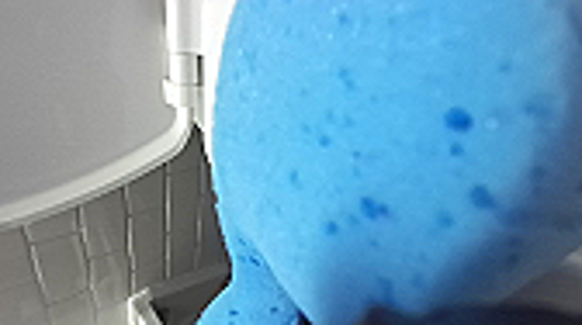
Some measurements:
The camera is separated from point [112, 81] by 202 millimeters.
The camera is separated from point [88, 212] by 543 millimeters.
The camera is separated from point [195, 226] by 737 millimeters.
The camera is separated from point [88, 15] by 185 millimeters.
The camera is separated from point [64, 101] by 194 millimeters.
